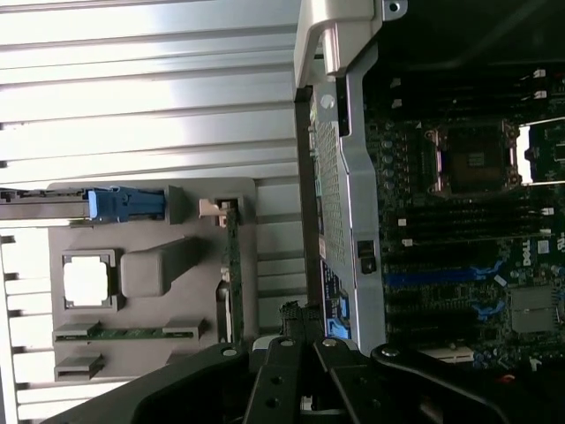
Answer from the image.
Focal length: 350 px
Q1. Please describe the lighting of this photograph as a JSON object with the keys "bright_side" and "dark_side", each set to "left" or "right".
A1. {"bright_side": "left", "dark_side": "right"}

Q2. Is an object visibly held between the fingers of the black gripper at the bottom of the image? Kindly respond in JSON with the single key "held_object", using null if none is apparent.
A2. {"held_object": null}

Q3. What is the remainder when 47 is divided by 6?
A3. The remainder is 5.

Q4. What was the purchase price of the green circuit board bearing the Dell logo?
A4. The purchase price of the board cannot be determined from the photograph.

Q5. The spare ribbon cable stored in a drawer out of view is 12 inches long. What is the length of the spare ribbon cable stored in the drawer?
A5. The spare ribbon cable is 12 inches long.

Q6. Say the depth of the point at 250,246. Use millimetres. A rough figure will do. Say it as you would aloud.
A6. Three hundred sixty-seven millimetres.

